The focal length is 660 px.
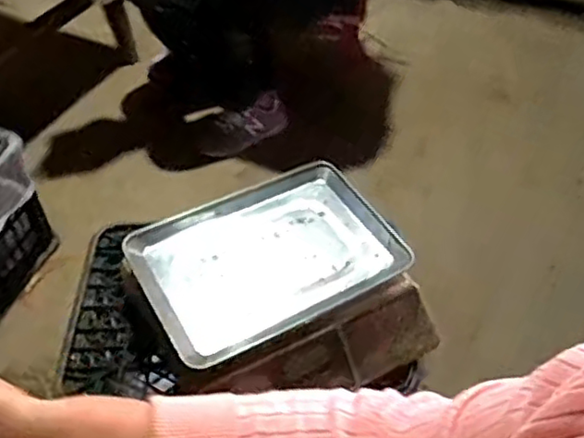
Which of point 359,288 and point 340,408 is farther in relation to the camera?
point 359,288

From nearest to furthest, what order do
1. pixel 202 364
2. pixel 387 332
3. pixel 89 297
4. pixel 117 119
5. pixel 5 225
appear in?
pixel 202 364 → pixel 387 332 → pixel 89 297 → pixel 5 225 → pixel 117 119

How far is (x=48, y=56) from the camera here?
1.89 metres

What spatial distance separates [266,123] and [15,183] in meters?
0.57

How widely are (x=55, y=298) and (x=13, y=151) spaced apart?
295 mm

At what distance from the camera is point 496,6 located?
6.085 ft

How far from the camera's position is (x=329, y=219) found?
36.34 inches

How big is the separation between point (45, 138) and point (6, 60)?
262 mm

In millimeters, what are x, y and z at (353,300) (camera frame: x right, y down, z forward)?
(78, 104, 836)

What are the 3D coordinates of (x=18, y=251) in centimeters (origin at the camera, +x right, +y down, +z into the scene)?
(-50.8, 6.1, 126.8)

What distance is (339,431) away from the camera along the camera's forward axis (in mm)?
411

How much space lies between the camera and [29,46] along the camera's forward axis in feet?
6.12

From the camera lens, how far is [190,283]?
2.807 ft

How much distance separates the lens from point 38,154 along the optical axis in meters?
1.83

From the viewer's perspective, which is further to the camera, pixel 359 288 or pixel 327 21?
pixel 327 21

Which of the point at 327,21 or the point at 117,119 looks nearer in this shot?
the point at 327,21

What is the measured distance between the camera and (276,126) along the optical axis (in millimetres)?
1565

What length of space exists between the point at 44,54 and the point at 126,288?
1.15 m

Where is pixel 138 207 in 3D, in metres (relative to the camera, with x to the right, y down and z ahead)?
(-0.334, -0.025, 1.466)

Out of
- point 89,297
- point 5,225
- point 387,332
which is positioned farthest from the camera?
point 5,225

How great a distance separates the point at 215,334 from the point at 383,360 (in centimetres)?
23.3

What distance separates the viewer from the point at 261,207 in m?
0.95

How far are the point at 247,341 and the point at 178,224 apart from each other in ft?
0.74
